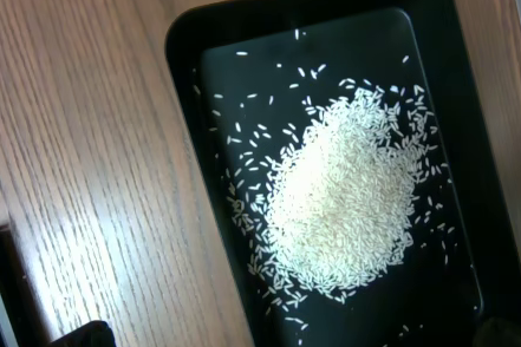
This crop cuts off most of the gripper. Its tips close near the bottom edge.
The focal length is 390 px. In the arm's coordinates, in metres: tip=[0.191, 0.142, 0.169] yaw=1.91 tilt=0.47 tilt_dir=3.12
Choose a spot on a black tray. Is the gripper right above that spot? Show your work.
Black tray: at (363, 28)
Going straight down, the gripper lands at: (248, 248)
Offset right in the picture ≈ 0.081 m
Offset up in the picture ≈ 0.158 m
Picture right, in the arm's axes = (cos(yaw), sin(yaw)) = (cos(1.91), sin(1.91)) = (-0.333, 0.943)
Picture up, in the arm's axes = (-sin(yaw), cos(yaw)) = (-0.943, -0.333)
Move = offset right × picture right + offset up × picture up = 0.081 × (-0.333, 0.943) + 0.158 × (-0.943, -0.333) = (-0.176, 0.024) m
Target = tip + move = (0.191, 0.142) + (-0.176, 0.024) = (0.015, 0.166) m
Length of the move = √((-0.176)² + 0.024²) = 0.178 m
Lined up (within 0.02 m)? 0.178 ≥ 0.02, so no
